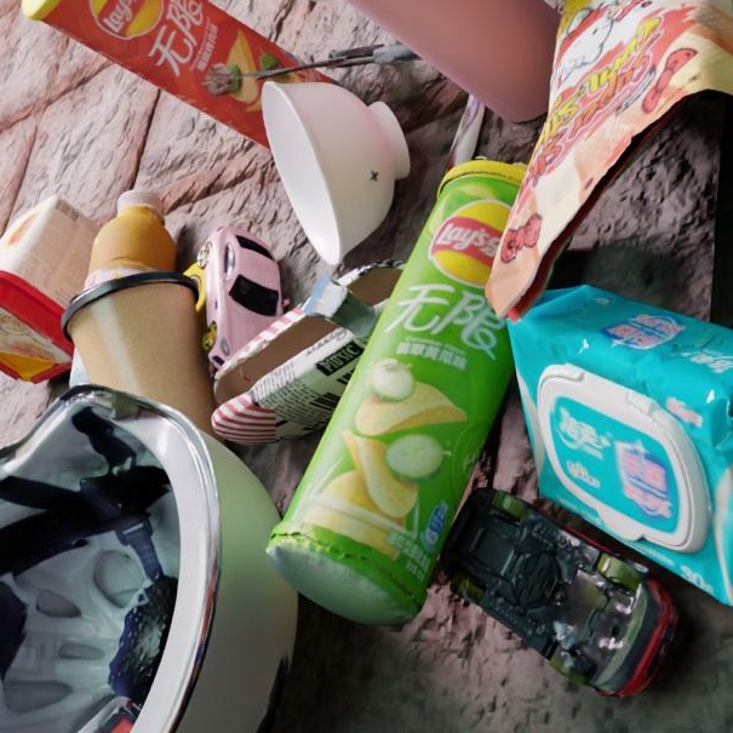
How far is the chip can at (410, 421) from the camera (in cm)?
51.0
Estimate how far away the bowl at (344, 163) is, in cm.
68.1
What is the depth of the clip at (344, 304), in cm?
57.0
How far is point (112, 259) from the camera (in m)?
0.802
